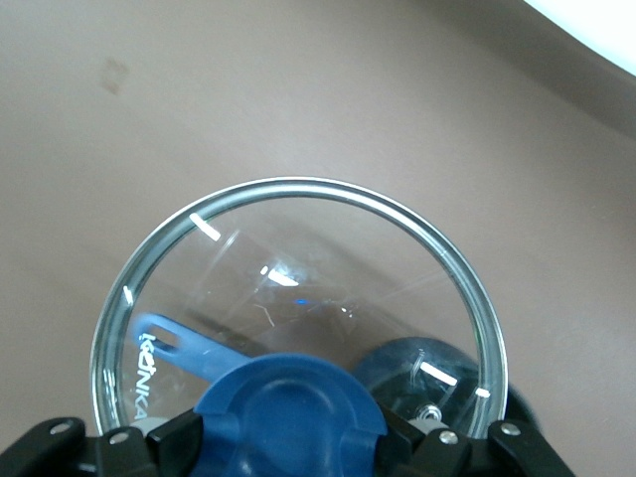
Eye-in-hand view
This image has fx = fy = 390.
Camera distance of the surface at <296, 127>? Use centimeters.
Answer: 36.9 centimeters
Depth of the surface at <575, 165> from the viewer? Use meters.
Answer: 0.370 meters
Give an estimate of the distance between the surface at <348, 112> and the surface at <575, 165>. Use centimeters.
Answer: 22.6 centimeters
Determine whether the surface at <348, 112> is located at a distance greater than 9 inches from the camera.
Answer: yes
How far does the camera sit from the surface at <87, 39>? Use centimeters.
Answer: 36.5 centimeters
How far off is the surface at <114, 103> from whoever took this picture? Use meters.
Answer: 0.369 meters
